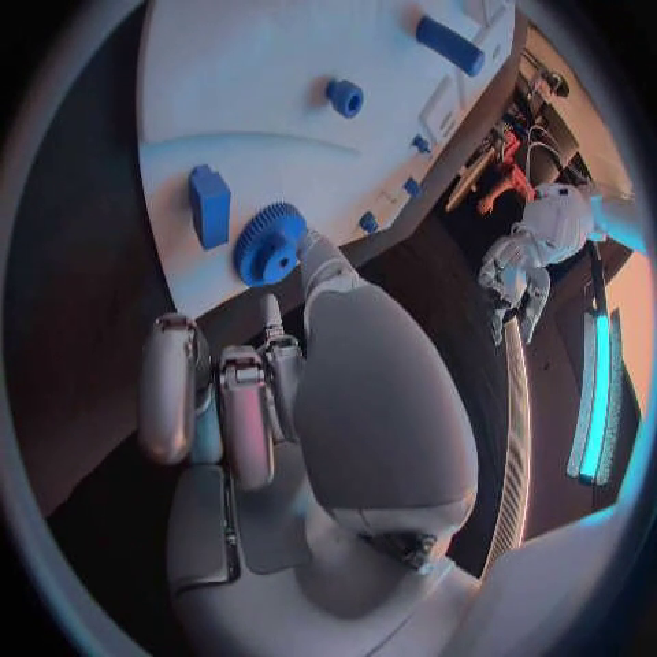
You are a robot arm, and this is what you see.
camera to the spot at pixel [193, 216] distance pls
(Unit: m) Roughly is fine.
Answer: about 0.07 m
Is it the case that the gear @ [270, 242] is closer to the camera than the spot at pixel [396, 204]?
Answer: yes
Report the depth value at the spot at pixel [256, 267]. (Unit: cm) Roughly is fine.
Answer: about 13 cm
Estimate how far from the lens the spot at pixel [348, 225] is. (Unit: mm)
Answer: about 222 mm
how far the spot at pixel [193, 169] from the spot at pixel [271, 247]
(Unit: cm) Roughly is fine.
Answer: about 6 cm
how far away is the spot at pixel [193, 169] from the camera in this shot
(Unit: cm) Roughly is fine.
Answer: about 6 cm
